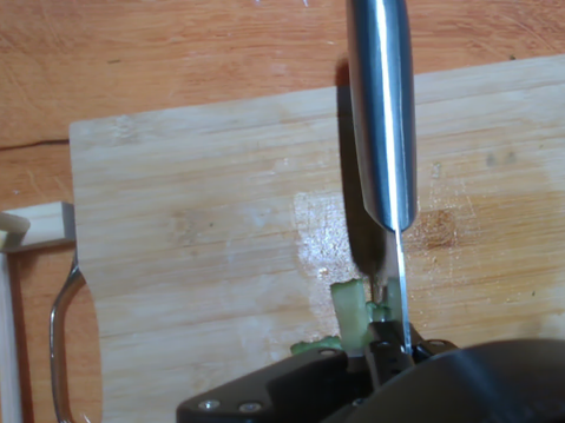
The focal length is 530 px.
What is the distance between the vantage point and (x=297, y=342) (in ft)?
0.85

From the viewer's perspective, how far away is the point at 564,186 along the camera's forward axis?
0.853ft

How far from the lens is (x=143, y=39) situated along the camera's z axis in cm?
30.7

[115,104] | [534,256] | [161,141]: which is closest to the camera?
[534,256]

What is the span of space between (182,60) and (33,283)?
14.5cm

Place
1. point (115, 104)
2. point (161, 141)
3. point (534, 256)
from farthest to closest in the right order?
point (115, 104), point (161, 141), point (534, 256)

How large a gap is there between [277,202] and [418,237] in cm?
7.2

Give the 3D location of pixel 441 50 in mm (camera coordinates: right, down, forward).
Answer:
(89, -90, 296)

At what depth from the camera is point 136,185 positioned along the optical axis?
27.6 centimetres

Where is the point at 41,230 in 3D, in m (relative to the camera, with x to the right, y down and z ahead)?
(-0.120, 0.009, 0.271)

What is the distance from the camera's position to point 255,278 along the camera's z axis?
265 millimetres

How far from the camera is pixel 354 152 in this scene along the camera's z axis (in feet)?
0.89

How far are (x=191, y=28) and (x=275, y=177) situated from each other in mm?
104

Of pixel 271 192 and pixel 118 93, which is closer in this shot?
pixel 271 192

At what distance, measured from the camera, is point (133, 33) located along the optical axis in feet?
1.01

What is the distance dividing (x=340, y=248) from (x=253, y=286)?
0.156 ft

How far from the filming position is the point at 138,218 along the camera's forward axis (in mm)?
273

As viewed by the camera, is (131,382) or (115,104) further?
(115,104)

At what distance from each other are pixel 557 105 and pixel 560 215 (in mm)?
56

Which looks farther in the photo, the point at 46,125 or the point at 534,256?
the point at 46,125

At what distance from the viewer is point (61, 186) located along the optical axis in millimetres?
295

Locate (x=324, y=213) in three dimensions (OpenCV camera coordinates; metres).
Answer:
(0.021, 0.001, 0.268)

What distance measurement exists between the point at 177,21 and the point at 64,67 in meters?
0.07
